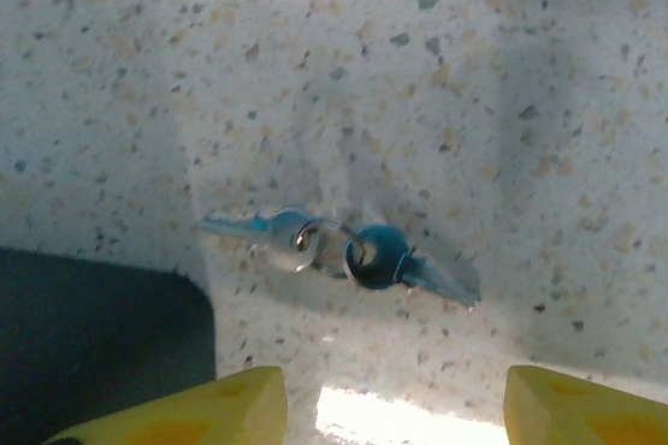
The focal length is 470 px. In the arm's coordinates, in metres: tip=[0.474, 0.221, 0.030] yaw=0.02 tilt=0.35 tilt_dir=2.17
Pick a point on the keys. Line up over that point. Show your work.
Keys: pixel (337, 248)
Spot straight below the gripper: (406, 355)
Offset right in the picture ≈ -0.016 m
Offset up in the picture ≈ 0.024 m
Picture right, in the arm's axes = (cos(yaw), sin(yaw)) = (cos(0.02), sin(0.02)) = (1.000, 0.020)
Picture up, in the arm's axes = (-sin(yaw), cos(yaw)) = (-0.020, 1.000)
Move = offset right * picture right + offset up * picture up = -0.016 * (1.000, 0.020) + 0.024 * (-0.020, 1.000) = (-0.016, 0.024) m
Goal = tip + move = (0.474, 0.221) + (-0.016, 0.024) = (0.458, 0.245) m
Length of the move = sqrt((-0.016)^2 + 0.024^2) = 0.029 m
Already lined up (within 0.02 m)? 0.029 >= 0.02, so no
